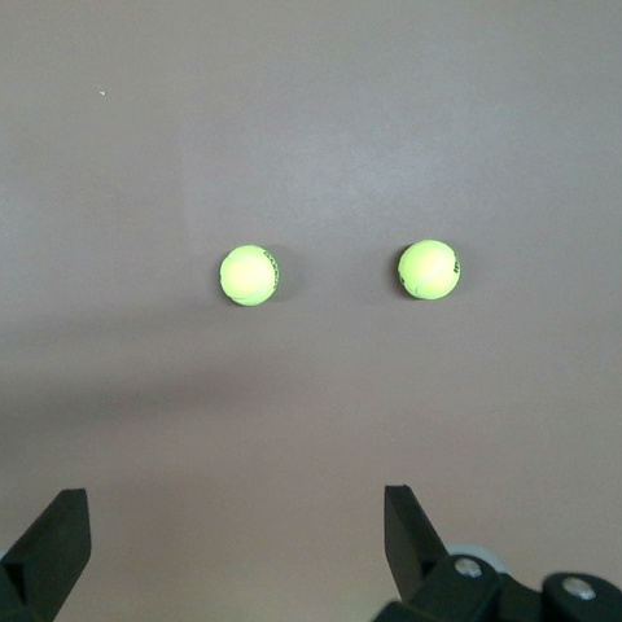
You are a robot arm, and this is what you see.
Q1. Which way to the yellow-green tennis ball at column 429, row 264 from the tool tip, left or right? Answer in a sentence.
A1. For alignment with the yellow-green tennis ball at column 429, row 264, the direction of travel is right.

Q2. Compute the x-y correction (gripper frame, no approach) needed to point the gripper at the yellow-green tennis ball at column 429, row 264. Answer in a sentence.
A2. The in-plane displacement from the gripper axis to the yellow-green tennis ball at column 429, row 264 amounts to 18.9 centimetres right and 6.7 centimetres up.

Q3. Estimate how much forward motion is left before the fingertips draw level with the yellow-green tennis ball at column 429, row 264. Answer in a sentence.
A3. In the gripper's forward direction, the gap from the tips to the yellow-green tennis ball at column 429, row 264 measures 39.5 centimetres.

